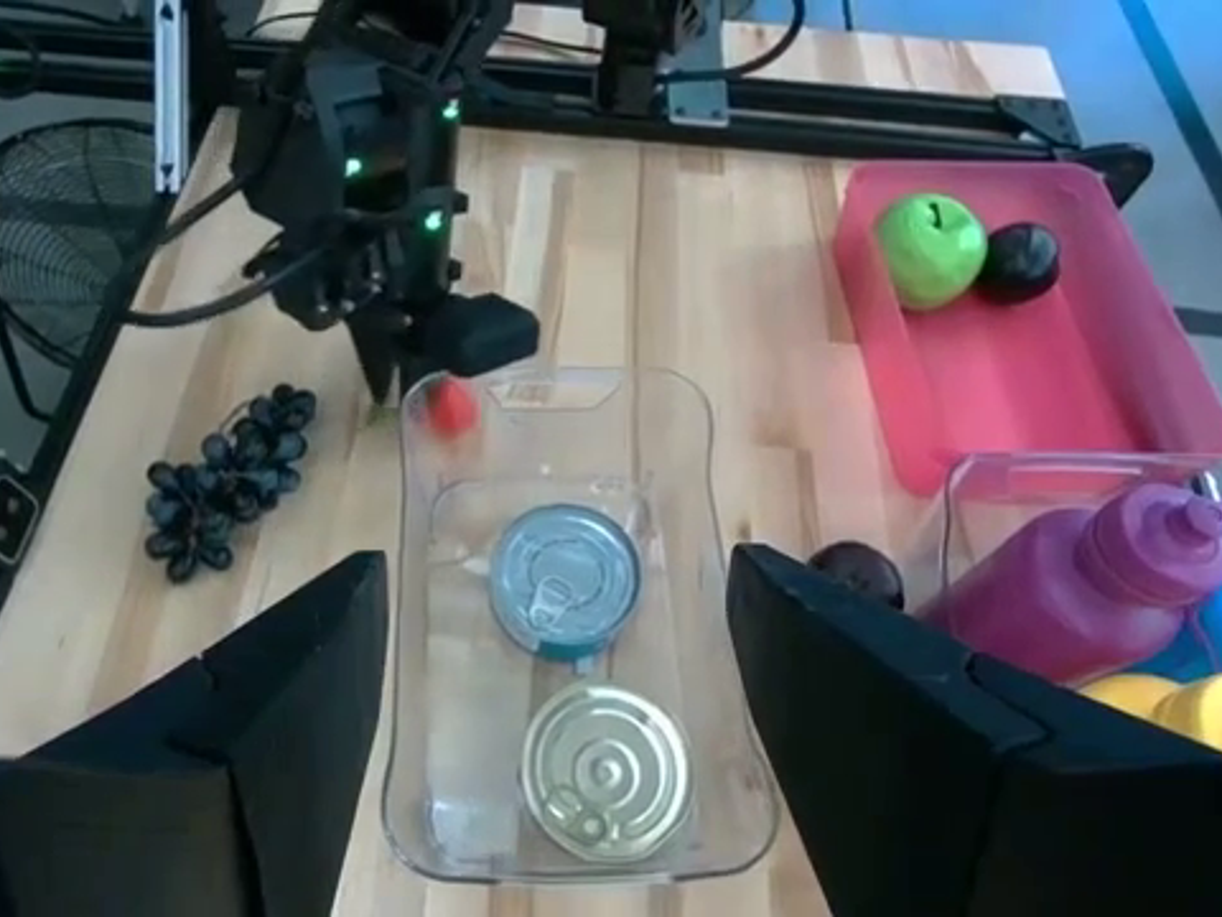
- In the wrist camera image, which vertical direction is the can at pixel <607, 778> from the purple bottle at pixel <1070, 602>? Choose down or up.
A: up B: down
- B
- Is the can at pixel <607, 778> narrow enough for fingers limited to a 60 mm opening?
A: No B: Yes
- A
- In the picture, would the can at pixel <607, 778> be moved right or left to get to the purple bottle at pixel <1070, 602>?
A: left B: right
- B
